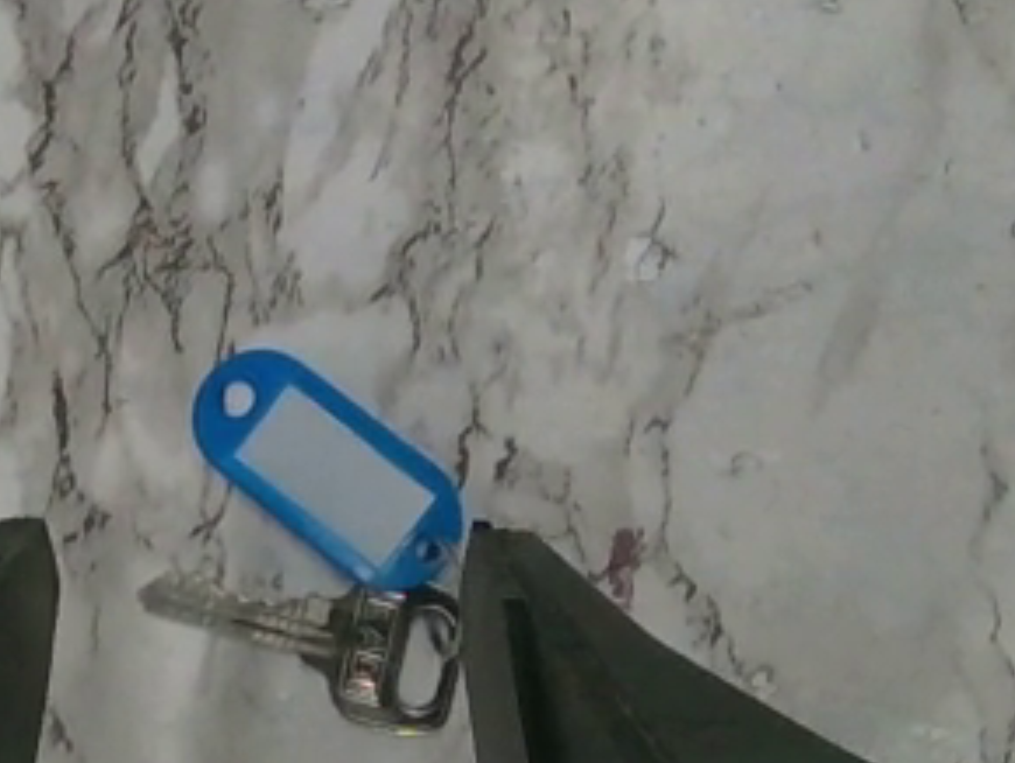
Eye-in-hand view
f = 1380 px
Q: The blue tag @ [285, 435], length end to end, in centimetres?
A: 4.9 cm.
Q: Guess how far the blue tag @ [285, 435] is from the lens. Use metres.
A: 0.222 m.
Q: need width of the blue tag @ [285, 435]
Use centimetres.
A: 2.2 cm.
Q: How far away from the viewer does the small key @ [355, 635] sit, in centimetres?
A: 21.6 cm.
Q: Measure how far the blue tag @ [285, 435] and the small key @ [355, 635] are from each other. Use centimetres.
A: 3.4 cm.
